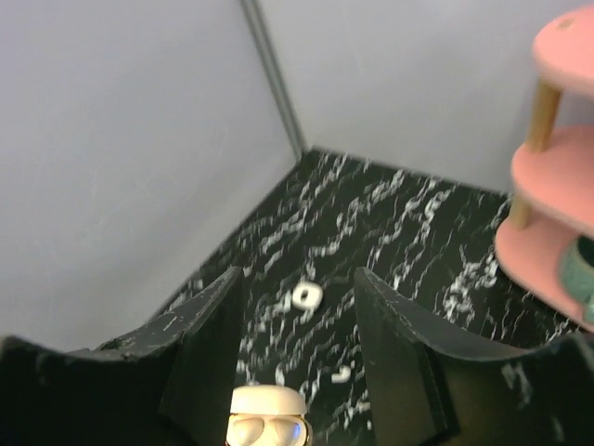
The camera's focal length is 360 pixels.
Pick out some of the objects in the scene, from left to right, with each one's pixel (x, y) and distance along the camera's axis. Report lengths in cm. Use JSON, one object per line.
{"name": "white and yellow figurine", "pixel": [261, 415], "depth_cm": 21.5}
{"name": "small white square object", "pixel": [307, 295], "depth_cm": 67.2}
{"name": "small white plastic piece", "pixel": [343, 374], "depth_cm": 56.9}
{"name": "pink tiered shelf", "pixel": [552, 172], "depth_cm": 47.2}

